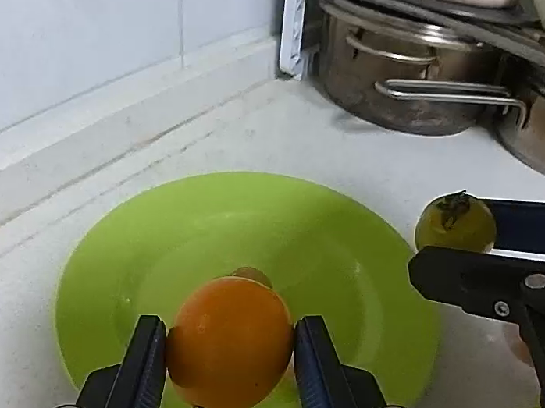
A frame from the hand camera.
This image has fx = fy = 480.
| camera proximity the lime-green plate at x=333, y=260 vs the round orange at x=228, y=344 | the round orange |
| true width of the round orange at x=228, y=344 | 3.6 cm |
